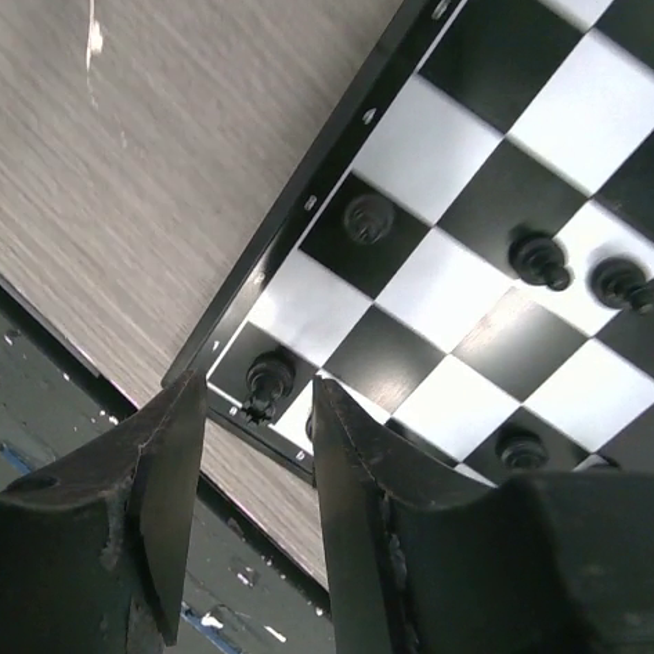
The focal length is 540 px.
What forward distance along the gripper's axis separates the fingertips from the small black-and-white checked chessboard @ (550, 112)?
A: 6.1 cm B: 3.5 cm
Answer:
A: 6.1 cm
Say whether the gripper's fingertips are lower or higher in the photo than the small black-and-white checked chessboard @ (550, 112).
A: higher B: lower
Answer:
B: lower
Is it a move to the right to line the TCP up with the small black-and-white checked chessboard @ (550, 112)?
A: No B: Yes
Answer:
B: Yes
